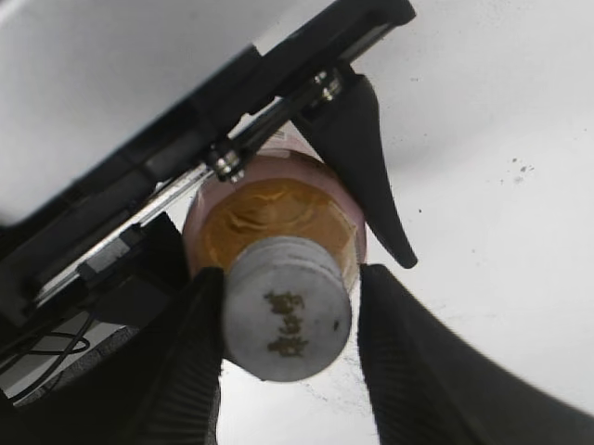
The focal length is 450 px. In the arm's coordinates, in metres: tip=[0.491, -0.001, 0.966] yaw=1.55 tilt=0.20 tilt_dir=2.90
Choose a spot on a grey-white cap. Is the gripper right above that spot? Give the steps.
Grey-white cap: at (289, 320)
Going straight down, the gripper lands at: (295, 301)
Gap right in the picture ≈ -0.003 m
Gap up in the picture ≈ 0.006 m (as if seen from straight overhead; perspective puts the point's pixel below the landing spot)
Picture right, in the arm's axes = (cos(yaw), sin(yaw)) = (cos(1.55), sin(1.55)) = (0.021, 1.000)
Picture up, in the arm's axes = (-sin(yaw), cos(yaw)) = (-1.000, 0.021)
Move = gap right × picture right + gap up × picture up = -0.003 × (0.021, 1.000) + 0.006 × (-1.000, 0.021) = (-0.006, -0.003) m
New position = tip + move = (0.491, -0.001) + (-0.006, -0.003) = (0.485, -0.004) m
Distance to move = √((-0.006)² + (-0.003)²) = 0.007 m
Lined up (within 0.02 m)? 0.007 < 0.02, so yes
